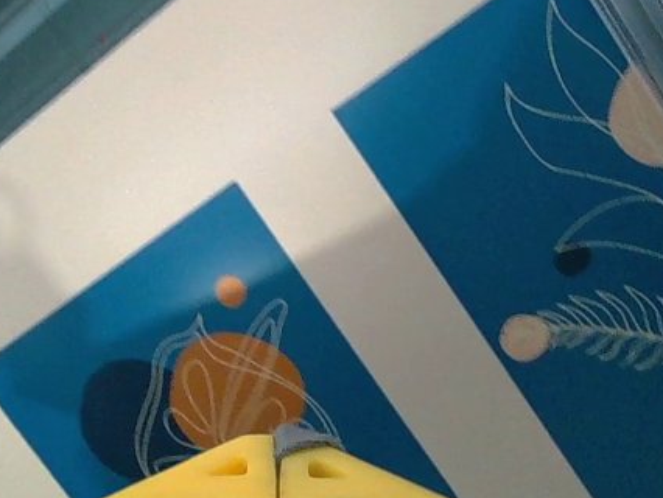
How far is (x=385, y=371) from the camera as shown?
67.8 cm

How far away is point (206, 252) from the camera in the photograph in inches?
26.09

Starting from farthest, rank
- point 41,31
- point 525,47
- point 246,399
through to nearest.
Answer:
point 41,31 → point 246,399 → point 525,47

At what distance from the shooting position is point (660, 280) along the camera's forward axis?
2.099ft

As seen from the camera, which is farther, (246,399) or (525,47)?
(246,399)

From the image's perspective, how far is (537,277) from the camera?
2.120 feet

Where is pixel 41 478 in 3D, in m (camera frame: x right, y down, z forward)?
(-0.367, 0.291, 0.738)

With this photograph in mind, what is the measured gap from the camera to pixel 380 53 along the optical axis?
60.8 centimetres

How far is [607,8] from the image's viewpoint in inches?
22.85

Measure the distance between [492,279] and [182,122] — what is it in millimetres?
362

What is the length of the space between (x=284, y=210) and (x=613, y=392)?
0.40 meters

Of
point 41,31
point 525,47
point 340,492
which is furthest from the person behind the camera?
point 41,31

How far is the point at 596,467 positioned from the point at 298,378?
0.34m

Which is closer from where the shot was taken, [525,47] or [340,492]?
[340,492]

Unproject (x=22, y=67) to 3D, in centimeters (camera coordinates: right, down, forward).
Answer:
(-181.3, -106.7, 342.0)

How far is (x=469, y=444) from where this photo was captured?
690mm

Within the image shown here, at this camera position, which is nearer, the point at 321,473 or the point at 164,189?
the point at 321,473

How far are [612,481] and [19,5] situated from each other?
11.557 ft

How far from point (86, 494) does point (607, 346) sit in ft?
2.07

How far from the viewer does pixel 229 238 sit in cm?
65.8

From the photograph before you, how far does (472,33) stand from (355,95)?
0.12m

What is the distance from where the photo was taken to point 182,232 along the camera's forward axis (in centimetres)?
65.9

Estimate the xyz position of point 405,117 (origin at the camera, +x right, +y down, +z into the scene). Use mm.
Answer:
(73, -131, 620)
